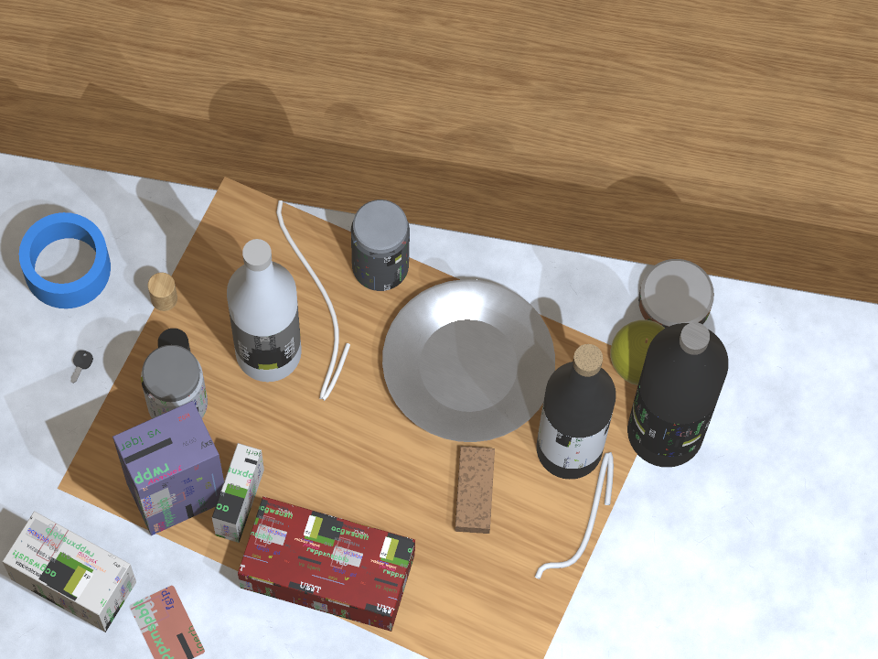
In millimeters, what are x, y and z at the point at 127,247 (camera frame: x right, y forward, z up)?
(-364, 3129, 96)

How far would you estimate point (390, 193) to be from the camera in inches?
150.29

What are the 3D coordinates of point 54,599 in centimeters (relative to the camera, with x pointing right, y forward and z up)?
(-42.4, 295.0, -29.7)

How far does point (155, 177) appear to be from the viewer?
12.530 ft

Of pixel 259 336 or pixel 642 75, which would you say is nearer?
pixel 259 336

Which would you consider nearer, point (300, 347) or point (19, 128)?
point (300, 347)

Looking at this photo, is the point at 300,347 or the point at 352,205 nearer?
the point at 300,347

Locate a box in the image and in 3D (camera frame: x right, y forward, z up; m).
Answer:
(238, 492), at (-0.221, 2.950, -0.180)

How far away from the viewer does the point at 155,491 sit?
287.5cm

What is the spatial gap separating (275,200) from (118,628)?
541 mm

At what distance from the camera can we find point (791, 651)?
2.975 meters

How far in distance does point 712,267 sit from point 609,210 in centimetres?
16.7

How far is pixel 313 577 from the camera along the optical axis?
2.928 meters

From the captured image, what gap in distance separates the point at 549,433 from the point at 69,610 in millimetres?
567

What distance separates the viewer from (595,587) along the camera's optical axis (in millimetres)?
2997

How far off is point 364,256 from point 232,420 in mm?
242

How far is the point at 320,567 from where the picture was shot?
2932mm

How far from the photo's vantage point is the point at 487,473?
9.903ft
